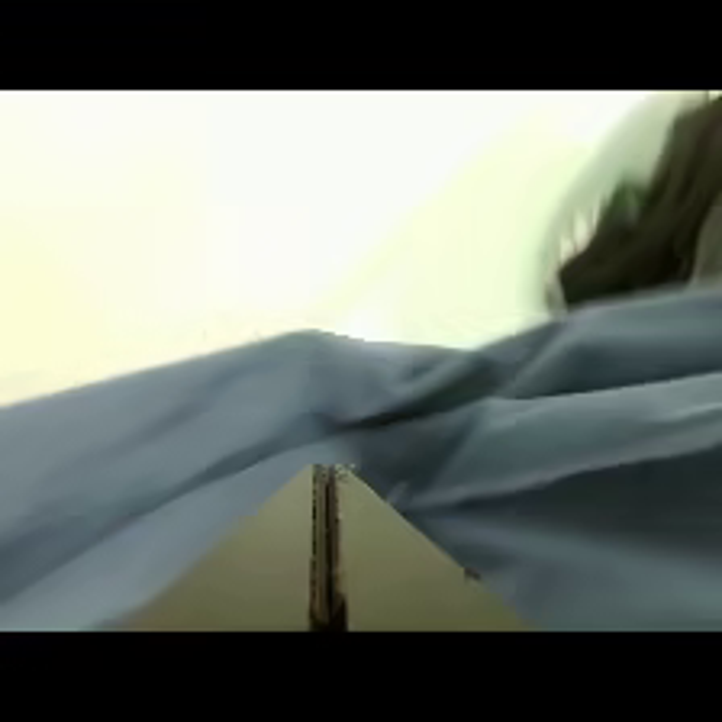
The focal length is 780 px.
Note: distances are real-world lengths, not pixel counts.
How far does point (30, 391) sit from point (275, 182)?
0.357 feet

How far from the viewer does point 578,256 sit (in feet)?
1.406

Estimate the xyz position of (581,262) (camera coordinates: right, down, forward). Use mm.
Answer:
(136, -62, 429)

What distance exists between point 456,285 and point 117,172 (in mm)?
177

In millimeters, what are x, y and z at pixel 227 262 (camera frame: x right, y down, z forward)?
(-36, -37, 258)

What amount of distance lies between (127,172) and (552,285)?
0.853 feet

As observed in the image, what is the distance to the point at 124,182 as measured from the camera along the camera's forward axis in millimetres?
228

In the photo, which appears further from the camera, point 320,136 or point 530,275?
point 530,275

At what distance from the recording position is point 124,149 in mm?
229

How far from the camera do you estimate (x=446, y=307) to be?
0.355 m

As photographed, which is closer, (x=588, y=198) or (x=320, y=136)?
(x=320, y=136)

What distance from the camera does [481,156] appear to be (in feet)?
1.158

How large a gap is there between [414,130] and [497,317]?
110 mm

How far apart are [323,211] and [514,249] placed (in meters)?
0.133

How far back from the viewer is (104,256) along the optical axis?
23.1 centimetres

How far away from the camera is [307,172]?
281 mm

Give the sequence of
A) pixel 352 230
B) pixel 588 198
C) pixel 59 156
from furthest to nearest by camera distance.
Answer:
pixel 588 198
pixel 352 230
pixel 59 156

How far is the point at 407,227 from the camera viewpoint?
325mm

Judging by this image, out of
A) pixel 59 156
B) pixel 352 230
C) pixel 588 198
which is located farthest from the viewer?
pixel 588 198

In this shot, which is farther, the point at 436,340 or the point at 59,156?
the point at 436,340

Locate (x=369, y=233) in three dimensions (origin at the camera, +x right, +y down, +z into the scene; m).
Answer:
(0.013, -0.056, 0.309)

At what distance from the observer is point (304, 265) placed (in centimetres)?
28.3

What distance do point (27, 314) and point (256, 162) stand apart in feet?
0.301
